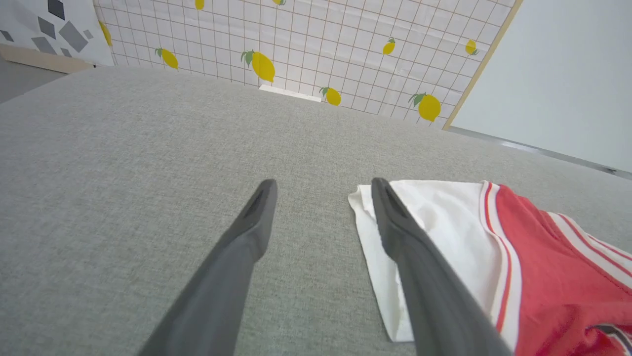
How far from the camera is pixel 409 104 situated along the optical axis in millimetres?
841

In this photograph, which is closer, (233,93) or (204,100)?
(204,100)

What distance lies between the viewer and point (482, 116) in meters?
1.02

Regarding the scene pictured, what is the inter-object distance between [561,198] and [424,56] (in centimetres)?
60.6

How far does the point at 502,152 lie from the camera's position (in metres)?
0.35

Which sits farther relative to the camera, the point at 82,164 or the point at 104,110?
the point at 104,110

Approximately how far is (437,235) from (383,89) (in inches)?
28.78

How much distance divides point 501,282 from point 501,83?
1064 mm

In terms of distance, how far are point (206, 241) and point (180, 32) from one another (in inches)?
34.59

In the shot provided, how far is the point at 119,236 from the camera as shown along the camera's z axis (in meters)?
0.15

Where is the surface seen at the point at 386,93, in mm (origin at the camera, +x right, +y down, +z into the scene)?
(244, -260, 828)

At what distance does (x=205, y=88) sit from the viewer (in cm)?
32.4

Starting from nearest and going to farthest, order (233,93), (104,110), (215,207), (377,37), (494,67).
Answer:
1. (215,207)
2. (104,110)
3. (233,93)
4. (377,37)
5. (494,67)

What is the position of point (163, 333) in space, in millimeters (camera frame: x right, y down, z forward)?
(-33, 35, 50)

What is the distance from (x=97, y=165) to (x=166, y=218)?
86 millimetres

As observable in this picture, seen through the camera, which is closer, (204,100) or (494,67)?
(204,100)

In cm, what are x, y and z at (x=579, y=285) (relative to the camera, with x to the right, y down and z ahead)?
(19.1, 8.4, 16.2)

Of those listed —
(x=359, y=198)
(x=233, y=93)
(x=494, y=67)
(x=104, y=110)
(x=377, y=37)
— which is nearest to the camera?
(x=359, y=198)

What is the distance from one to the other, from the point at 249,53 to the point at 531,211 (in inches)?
32.79

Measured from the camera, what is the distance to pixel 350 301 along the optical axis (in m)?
0.14

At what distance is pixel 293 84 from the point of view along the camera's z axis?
0.85m

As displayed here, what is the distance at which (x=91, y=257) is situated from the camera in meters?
0.14

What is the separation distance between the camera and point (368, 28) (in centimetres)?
71.0
